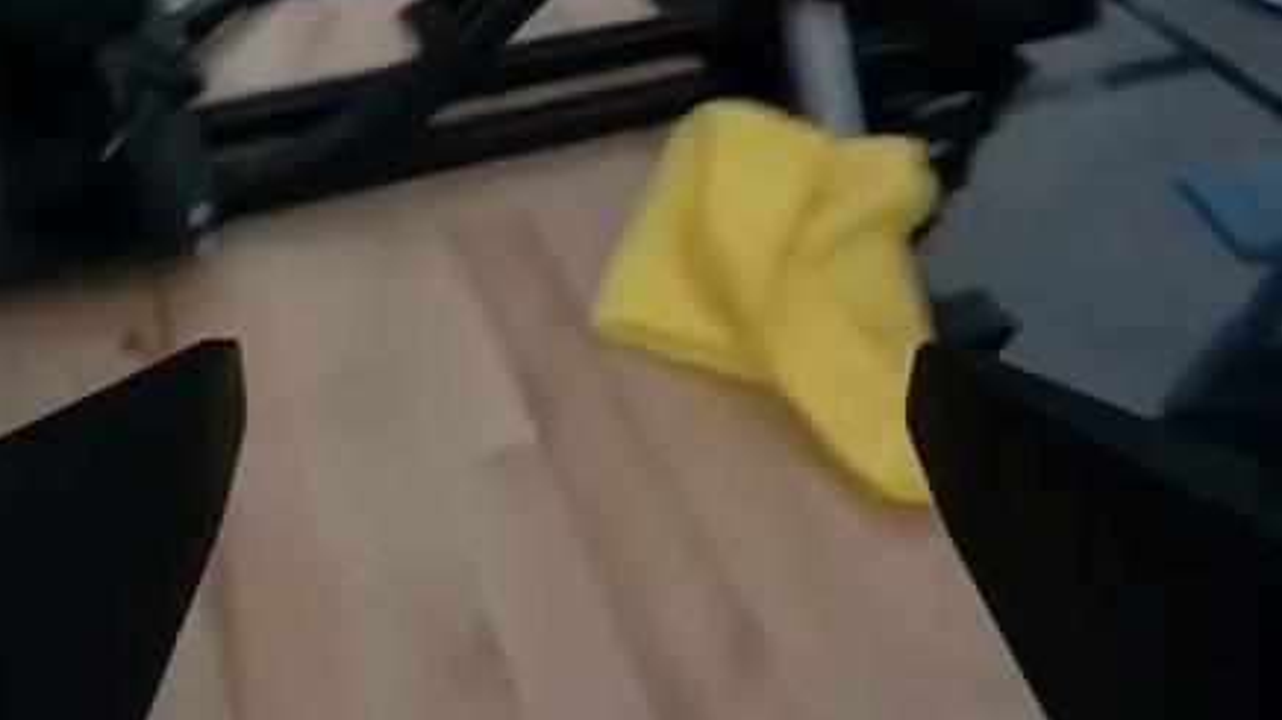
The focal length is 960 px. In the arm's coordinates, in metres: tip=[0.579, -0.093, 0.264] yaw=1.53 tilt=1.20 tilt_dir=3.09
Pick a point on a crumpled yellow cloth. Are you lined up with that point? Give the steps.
Crumpled yellow cloth: at (786, 265)
Where the gripper would land if it went straight down: below the image
Gap right in the image ≈ 0.111 m
Gap up in the image ≈ 0.229 m
Image right, in the arm's axes = (cos(yaw), sin(yaw)) = (cos(1.53), sin(1.53)) = (0.041, 0.999)
Image up, in the arm's axes = (-sin(yaw), cos(yaw)) = (-0.999, 0.041)
Move = gap right × image right + gap up × image up = 0.111 × (0.041, 0.999) + 0.229 × (-0.999, 0.041) = (-0.224, 0.120) m
Target = tip + move = (0.579, -0.093) + (-0.224, 0.120) = (0.355, 0.027) m
Length of the move = √((-0.224)² + 0.120²) = 0.254 m
Lined up (within 0.02 m)? 0.254 ≥ 0.02, so no
